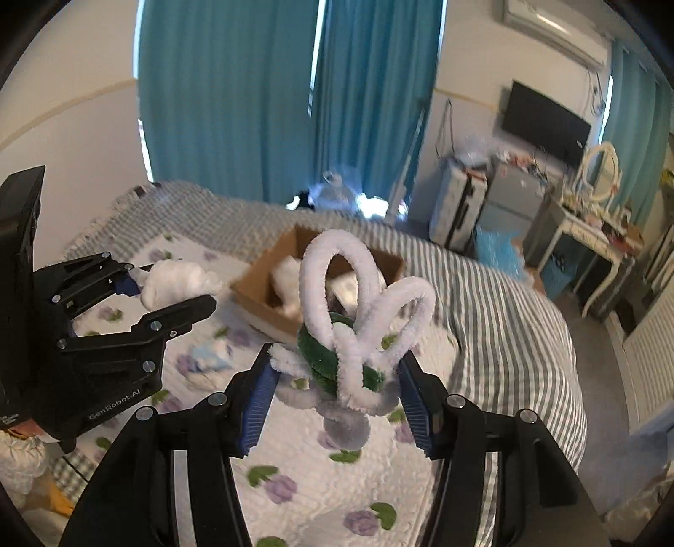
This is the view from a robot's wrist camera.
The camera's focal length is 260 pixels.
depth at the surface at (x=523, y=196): 131.6 cm
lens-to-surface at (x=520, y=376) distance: 33.8 cm
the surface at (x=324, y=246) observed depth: 10.1 cm
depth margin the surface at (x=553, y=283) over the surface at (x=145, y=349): 131.6 cm
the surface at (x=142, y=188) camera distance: 76.6 cm
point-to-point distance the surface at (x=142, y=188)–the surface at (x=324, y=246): 107.2 cm
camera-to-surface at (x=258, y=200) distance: 165.0 cm
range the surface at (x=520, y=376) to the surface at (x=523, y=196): 153.1 cm
